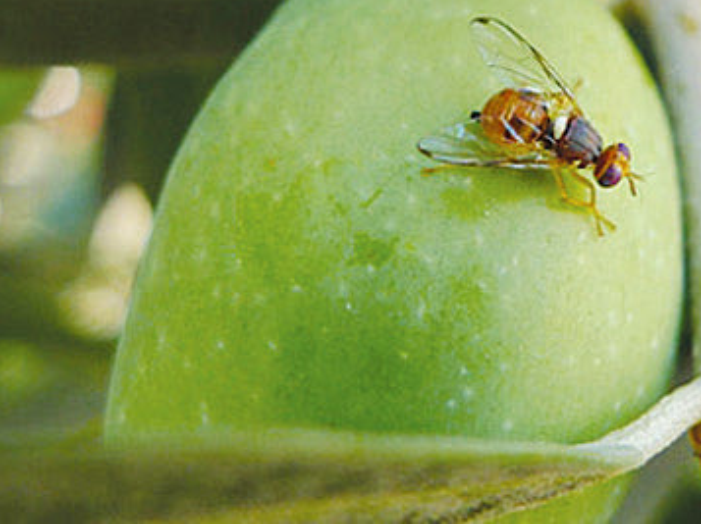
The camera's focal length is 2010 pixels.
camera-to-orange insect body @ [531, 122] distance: 6 cm
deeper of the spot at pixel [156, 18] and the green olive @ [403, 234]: the spot at pixel [156, 18]
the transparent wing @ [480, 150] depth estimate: 6 cm
